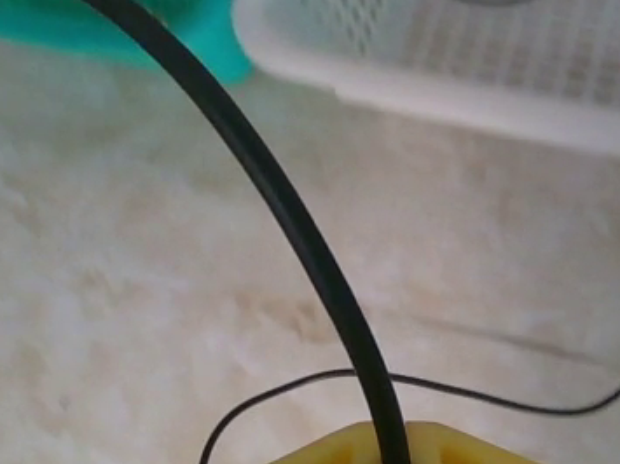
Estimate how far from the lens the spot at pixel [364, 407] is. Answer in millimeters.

342

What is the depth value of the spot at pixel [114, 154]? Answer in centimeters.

43.3

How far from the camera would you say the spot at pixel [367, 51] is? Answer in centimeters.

38.2

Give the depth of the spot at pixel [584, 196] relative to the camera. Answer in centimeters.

33.9

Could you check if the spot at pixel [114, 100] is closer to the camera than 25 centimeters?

no

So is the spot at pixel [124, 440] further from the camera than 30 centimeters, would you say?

yes

